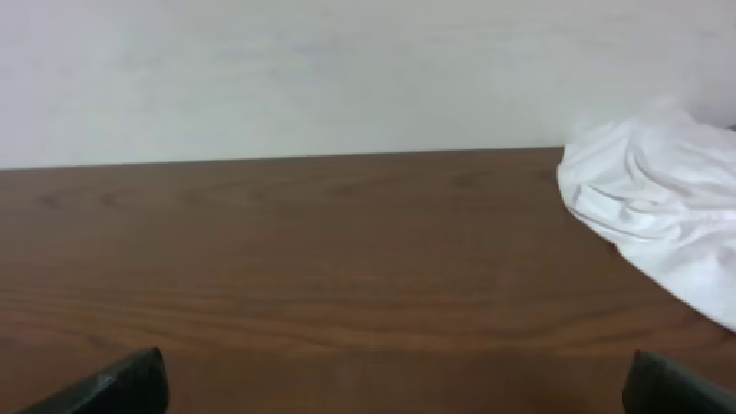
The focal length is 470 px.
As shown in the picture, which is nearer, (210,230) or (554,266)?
(554,266)

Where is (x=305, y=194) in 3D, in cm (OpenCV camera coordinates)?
(-7.0, -1.4, 53.7)

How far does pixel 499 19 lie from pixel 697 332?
0.368 meters

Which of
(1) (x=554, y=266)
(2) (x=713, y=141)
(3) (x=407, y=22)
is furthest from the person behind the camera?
(3) (x=407, y=22)

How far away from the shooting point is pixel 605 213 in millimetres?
411

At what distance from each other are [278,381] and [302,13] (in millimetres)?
407

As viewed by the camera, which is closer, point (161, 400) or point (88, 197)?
point (161, 400)

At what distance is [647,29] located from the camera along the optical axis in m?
0.495

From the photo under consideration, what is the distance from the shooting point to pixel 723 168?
1.279ft

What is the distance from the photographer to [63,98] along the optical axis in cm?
64.2

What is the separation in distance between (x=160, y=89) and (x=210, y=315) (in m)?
0.364

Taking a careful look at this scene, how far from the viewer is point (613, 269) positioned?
1.202ft

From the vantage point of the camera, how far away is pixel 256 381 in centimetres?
31.1

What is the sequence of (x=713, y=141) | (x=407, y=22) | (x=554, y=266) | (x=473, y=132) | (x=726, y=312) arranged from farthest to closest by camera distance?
1. (x=473, y=132)
2. (x=407, y=22)
3. (x=713, y=141)
4. (x=554, y=266)
5. (x=726, y=312)

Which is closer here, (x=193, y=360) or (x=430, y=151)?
(x=193, y=360)

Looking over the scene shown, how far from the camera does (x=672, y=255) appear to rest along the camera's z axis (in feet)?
1.155

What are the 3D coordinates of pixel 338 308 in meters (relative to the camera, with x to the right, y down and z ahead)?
(-0.022, 0.079, 0.364)

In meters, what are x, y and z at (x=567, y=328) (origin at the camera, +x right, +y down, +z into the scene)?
(0.140, 0.085, 0.318)

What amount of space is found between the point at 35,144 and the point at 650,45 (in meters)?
0.812

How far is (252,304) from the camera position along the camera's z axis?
382 millimetres

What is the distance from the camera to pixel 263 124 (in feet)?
2.017

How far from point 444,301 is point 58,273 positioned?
366 millimetres

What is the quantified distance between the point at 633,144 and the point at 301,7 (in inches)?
15.20
